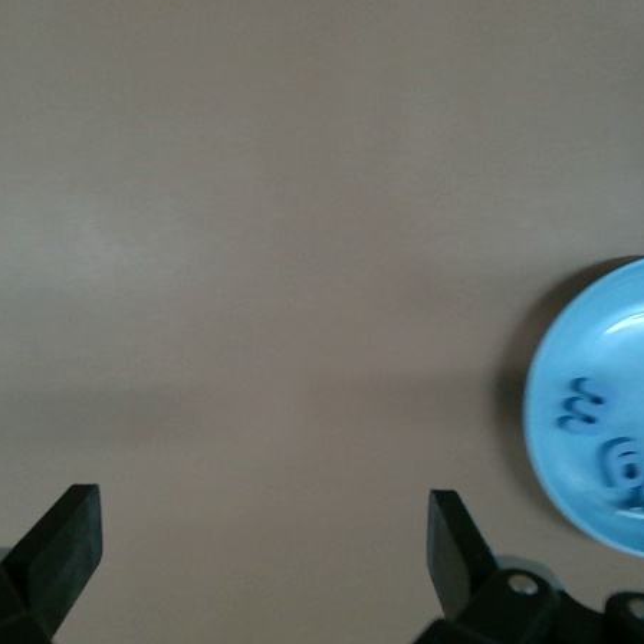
| lateral correction for the blue plate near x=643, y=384 | Right |
| TCP to the blue plate along tool axis | 8.2 inches |
